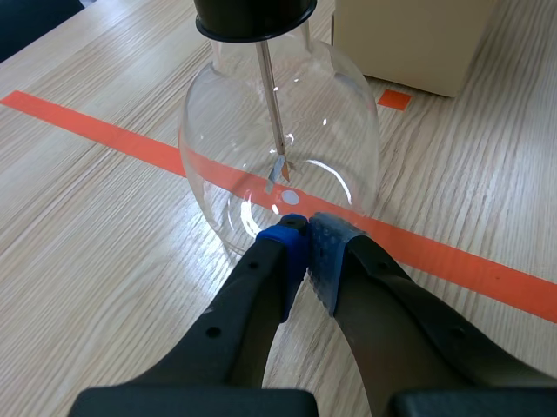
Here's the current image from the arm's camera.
1. The rod at x=271, y=95 — depth (cm)? Roughly is fine. Say it as you would aloud.
twelve centimetres
2. In this image, which is closer: the spot at pixel x=64, y=131 or the spot at pixel x=249, y=146?
the spot at pixel x=249, y=146
3. Which has the larger distance to the camera, the spot at pixel x=476, y=136 or the spot at pixel x=88, y=147?
the spot at pixel x=88, y=147
4. So how far away from us is the spot at pixel x=430, y=368 in this picture (cm)? Roughly is fine. Say it as you would aloud.
seven centimetres
5. Can you tell me whether the spot at pixel x=522, y=41 or the spot at pixel x=392, y=327 is closer to the camera?
the spot at pixel x=392, y=327
